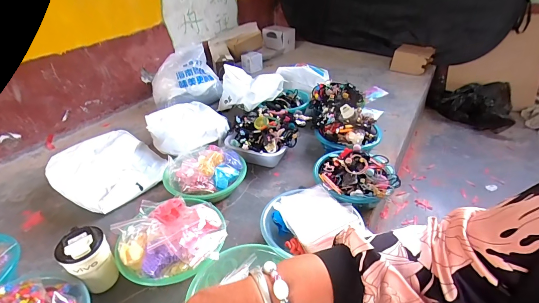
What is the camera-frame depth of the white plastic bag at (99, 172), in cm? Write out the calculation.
Edge pixels: (59, 193), (148, 145)
Real span across the view ≈ 32.3 cm
Apparent span = √((148 − 59)² + (193 − 145)²) = 101 px
Focal length ≈ 300 px
Distance = focal length × real span / apparent span = 300 × 32.3 / 101 = 95.9 cm
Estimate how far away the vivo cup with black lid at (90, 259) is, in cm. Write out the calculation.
Edge pixels: (64, 235), (116, 282)
Real span across the view ≈ 14.7 cm
Apparent span = √((116 − 64)² + (282 − 235)²) = 70 px
Distance = focal length × real span / apparent span = 300 × 14.7 / 70 = 63.0 cm
